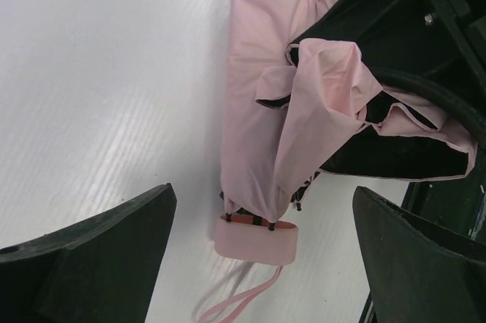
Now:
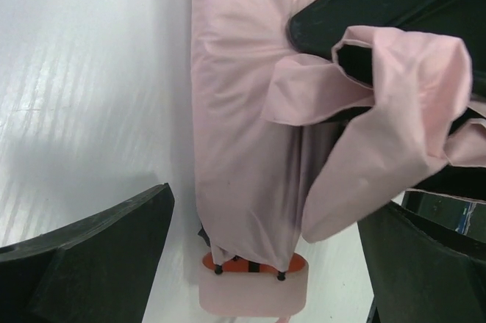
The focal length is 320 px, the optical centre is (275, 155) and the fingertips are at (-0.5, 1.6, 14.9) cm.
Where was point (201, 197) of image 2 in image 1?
[223, 163]
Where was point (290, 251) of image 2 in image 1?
[278, 207]
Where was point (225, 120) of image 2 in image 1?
[239, 109]
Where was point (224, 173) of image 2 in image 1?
[235, 144]
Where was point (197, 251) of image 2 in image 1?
[217, 210]
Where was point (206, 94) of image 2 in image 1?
[230, 91]
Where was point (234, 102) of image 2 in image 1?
[246, 97]
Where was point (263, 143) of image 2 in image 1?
[261, 124]
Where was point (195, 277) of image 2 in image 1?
[214, 233]
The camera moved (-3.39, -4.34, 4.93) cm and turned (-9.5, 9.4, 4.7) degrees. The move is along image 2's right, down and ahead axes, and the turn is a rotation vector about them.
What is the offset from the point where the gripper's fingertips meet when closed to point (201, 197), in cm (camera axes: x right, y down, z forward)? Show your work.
In image 1: (223, 163)
Lens distortion: small
Corrected for the turn = (223, 163) rotated by (9.5, -9.4, -4.7) degrees = (165, 116)
Parallax in y = 116 - 197 = -81 px
Pixels from centre = 116 - 155 = -39 px
Depth = (focal length × move down - pixels from centre × move ahead) / parallax = (320 × (-4.34) - (-39) × 4.93) / (-81) = (-1388.8 - (-192.27)) / (-81) = -1196.53 / (-81) = 14.8 cm
Right of the camera = (x - centre x) × depth / focal length = (201 - 275) × 14.8 / 320 = -3.4 cm
Down from the camera = (y - centre y) × depth / focal length = (197 - 155) × 14.8 / 320 = 1.9 cm
From the fingertips = (right, down, depth) - fingertips = (-3.4, 1.9, 14.8) - (-0.5, 1.6, 14.9) = (-2.9, 0.3, -0.1) cm
Between the fingers? maybe
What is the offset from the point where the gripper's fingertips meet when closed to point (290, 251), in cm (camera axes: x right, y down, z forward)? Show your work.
In image 1: (278, 207)
Lens distortion: small
Corrected for the turn = (278, 207) rotated by (9.5, -9.4, -4.7) degrees = (227, 155)
Parallax in y = 155 - 251 = -96 px
Pixels from centre = 155 - 155 = 0 px
Depth = (focal length × move down - pixels from centre × move ahead) / parallax = (320 × (-4.34) - 0 × 4.93) / (-96) = (-1388.8 - 0) / (-96) = -1388.8 / (-96) = 14.5 cm
Right of the camera = (x - centre x) × depth / focal length = (290 - 275) × 14.5 / 320 = 0.7 cm
Down from the camera = (y - centre y) × depth / focal length = (251 - 155) × 14.5 / 320 = 4.3 cm
From the fingertips = (right, down, depth) - fingertips = (0.7, 4.3, 14.5) - (-0.5, 1.6, 14.9) = (1.2, 2.7, -0.4) cm
Between the fingers? maybe
